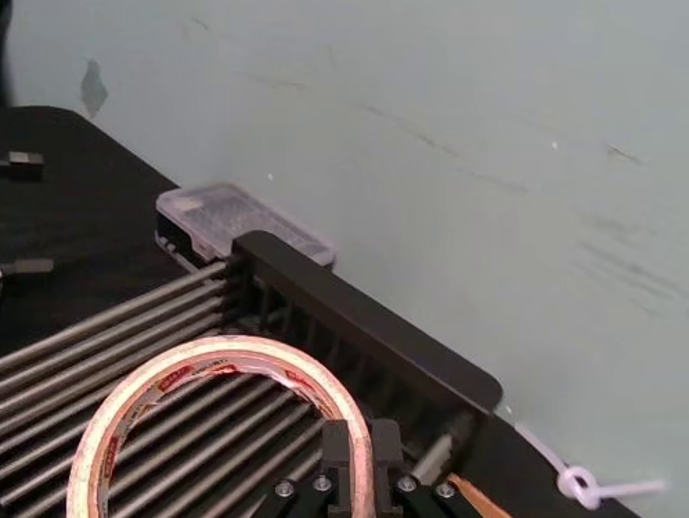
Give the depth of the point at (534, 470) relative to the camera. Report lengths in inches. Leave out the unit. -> 15.2
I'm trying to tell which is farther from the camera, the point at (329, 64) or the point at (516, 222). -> point at (329, 64)
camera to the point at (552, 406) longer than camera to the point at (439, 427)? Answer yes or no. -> yes
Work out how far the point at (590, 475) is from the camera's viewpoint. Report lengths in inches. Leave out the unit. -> 14.9
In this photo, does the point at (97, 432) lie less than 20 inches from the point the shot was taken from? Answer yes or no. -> yes
